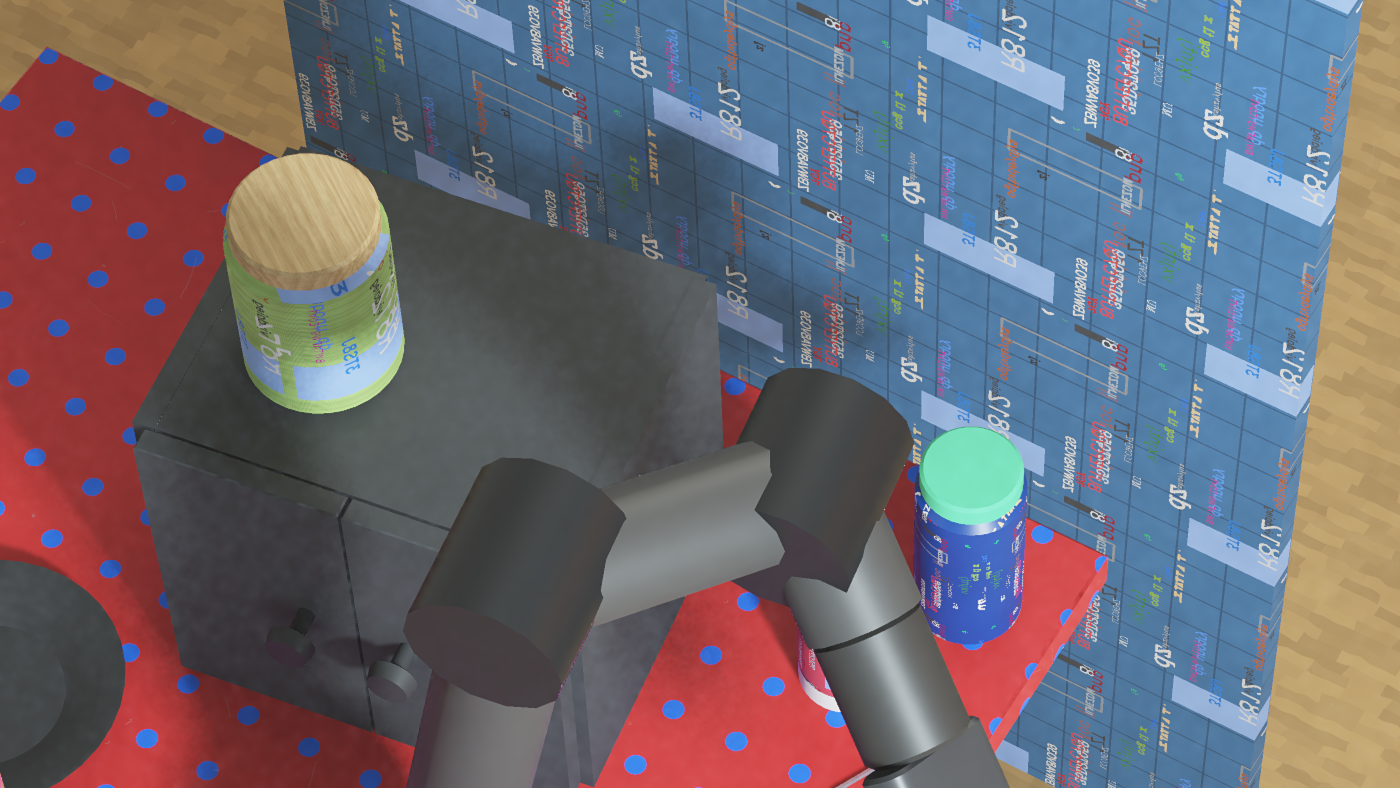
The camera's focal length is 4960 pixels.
Prompt: What depth does the camera see the jar at pixel x=313, y=283 at? Answer in m.
Response: 2.52 m

Prompt: The jar at pixel x=313, y=283 and the surface at x=48, y=625: distance? Answer in m.
Response: 0.38 m

Prompt: Camera-to-surface at x=1370, y=433 range? Answer in m.
Response: 3.77 m

Prompt: Say how far the surface at x=381, y=489 is from the surface at x=1370, y=433. Answer in m.
Response: 1.36 m

Prompt: Camera distance of the surface at x=1221, y=610? Answer in m.
Response: 3.29 m

Prompt: What's the length of the vector from the surface at x=1221, y=610 to the surface at x=212, y=311? Answer in m.
Response: 0.90 m

